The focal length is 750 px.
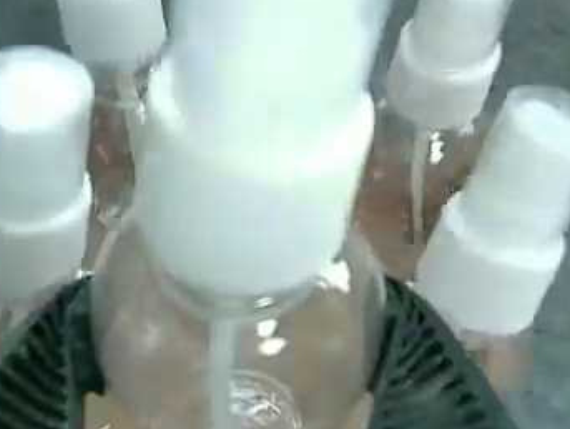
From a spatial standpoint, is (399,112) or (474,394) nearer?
(474,394)

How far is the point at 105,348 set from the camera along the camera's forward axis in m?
0.110

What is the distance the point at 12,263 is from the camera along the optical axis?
0.133m

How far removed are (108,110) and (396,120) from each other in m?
0.071

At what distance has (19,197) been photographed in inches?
4.88

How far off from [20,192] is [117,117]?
0.212 ft

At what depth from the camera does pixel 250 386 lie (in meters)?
0.109

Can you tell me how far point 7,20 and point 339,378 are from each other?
0.830 feet

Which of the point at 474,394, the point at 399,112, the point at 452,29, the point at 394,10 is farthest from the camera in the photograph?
the point at 394,10

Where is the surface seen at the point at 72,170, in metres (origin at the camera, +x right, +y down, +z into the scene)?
(-0.036, -0.007, 0.125)

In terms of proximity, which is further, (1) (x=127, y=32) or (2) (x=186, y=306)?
(1) (x=127, y=32)

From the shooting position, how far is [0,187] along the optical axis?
12.3cm

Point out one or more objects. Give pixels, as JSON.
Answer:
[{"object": "clear bottle", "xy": [243, 251]}]

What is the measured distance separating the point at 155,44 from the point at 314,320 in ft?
0.291

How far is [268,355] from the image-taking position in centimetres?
10.8

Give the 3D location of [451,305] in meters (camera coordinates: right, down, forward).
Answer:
(0.035, 0.019, 0.159)

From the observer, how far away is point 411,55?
0.161 m

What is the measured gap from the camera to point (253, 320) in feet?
0.341
